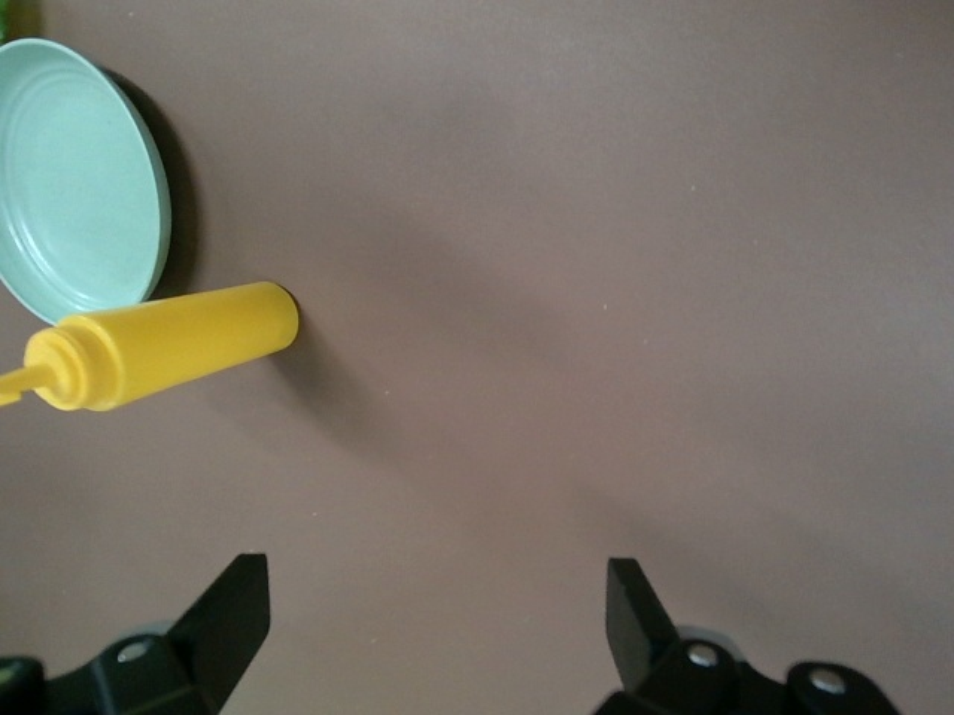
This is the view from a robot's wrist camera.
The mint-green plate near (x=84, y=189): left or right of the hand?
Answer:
left
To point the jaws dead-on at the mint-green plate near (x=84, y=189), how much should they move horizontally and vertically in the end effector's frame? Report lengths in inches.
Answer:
left 11.1 in, up 6.1 in
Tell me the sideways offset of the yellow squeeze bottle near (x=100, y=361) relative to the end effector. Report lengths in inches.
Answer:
left 6.5 in
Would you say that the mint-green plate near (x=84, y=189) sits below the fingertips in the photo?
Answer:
no
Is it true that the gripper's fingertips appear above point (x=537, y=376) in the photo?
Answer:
no
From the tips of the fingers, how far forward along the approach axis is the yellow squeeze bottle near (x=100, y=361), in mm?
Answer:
~110 mm
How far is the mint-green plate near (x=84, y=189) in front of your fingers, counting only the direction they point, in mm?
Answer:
~284 mm
